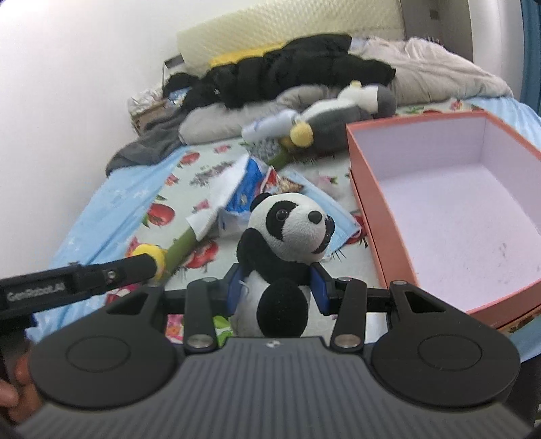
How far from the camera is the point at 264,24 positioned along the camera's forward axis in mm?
1558

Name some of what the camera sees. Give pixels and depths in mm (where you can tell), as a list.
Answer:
- blue face mask (325, 203)
- open orange box (440, 216): 338 mm

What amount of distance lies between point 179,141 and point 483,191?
0.909 meters

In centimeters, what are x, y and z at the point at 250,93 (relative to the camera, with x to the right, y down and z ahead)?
(-7.9, -39.4, 77.2)

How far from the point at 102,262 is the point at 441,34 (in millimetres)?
2616

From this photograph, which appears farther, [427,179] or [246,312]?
[427,179]

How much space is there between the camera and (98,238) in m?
0.544

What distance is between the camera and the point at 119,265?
0.137m

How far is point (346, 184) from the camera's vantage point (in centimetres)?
46.5

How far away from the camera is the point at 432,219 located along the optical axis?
339mm

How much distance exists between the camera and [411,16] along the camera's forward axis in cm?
135.3

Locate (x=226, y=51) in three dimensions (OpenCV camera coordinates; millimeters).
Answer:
(-385, -1282, 1696)

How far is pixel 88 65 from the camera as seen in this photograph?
1178 millimetres

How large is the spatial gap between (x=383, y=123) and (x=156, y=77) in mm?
2171

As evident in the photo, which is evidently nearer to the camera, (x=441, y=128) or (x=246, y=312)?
(x=246, y=312)

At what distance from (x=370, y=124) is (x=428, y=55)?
982 mm

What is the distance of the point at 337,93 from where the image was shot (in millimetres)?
665
